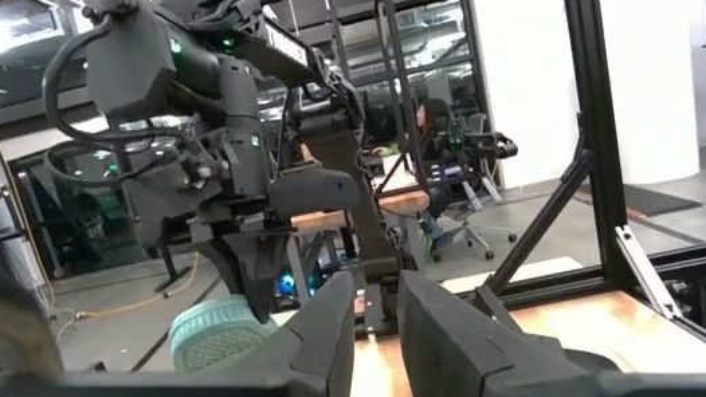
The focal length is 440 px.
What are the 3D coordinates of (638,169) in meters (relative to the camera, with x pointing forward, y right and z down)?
(4.637, 2.984, -0.300)

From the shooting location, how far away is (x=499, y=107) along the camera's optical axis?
490.9cm

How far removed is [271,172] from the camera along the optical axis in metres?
0.342

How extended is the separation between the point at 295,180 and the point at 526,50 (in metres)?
5.161

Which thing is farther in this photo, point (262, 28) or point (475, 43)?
point (475, 43)

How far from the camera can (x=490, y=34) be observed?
15.732 feet

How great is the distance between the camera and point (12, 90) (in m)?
4.546

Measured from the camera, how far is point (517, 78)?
486.8cm

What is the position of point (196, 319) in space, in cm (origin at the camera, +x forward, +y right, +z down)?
(31.3, -11.6, 9.0)

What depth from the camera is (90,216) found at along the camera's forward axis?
4854 mm

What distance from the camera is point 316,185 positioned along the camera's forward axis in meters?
0.299

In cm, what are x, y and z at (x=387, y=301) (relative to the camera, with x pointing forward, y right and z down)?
(76.7, 6.0, 18.2)

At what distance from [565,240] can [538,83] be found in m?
2.216

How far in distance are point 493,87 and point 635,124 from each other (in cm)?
147.4

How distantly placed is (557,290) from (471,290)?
0.480 ft

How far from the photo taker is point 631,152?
461.7cm

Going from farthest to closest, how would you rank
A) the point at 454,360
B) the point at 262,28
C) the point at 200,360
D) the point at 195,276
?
the point at 195,276 → the point at 262,28 → the point at 200,360 → the point at 454,360

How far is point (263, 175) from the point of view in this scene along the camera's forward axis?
1.091 feet

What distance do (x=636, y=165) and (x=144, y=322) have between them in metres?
5.030

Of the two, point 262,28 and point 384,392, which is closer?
point 262,28

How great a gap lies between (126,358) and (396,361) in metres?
2.879

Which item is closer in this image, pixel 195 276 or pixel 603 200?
pixel 603 200

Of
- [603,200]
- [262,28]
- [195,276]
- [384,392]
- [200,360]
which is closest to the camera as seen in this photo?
[200,360]
